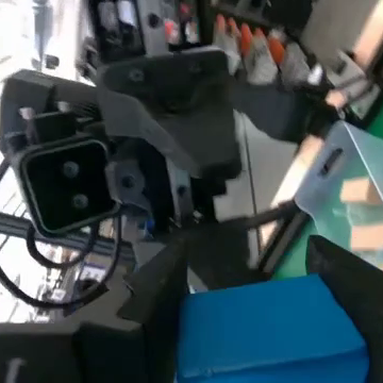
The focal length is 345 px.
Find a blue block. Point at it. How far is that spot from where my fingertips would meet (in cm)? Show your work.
Where the fingertips would meet: pixel (242, 252), depth ≈ 10.9 cm
Blue block: pixel (266, 323), depth ≈ 7.6 cm
Forward = object depth - fingertip depth = 7.6 - 10.9 = -3.3 cm
Right of the fingertips ≈ 0.2 cm
Down from the fingertips ≈ 1.0 cm
Total distance = √(forward² + right² + down²) = √((-3.3)² + 0.2² + 1.0²) = 3.5 cm
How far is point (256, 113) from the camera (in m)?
0.510
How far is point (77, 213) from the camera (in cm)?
19.0
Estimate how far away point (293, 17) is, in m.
3.067
